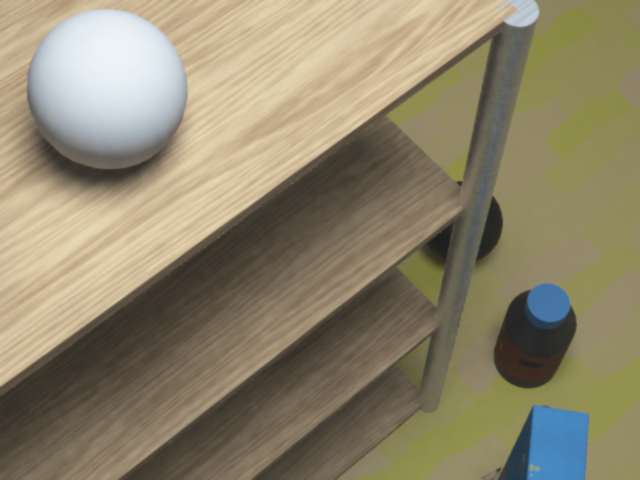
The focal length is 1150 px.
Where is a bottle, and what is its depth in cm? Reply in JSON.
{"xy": [535, 336], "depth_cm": 81.8}
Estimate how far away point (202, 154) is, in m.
0.43
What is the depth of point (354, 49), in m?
0.45
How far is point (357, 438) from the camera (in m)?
0.87
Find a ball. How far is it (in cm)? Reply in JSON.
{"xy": [107, 89], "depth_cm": 38.4}
